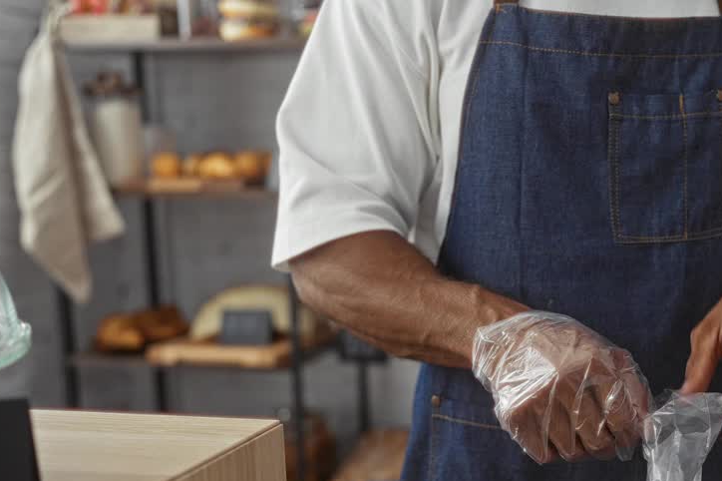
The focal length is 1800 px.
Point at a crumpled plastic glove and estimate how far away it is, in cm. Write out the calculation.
Pixel: (561, 387)
Edges: (478, 334), (640, 439)
Span in pixels = √((640 − 478)² + (439 − 334)²) = 193 px
Physical span ≈ 16.6 cm
Distance = focal length × physical span ÷ span in pixels = 1800 × 16.6 ÷ 193 = 154.8 cm
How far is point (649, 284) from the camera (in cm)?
172.9
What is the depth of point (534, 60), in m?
1.715
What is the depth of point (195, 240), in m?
3.356
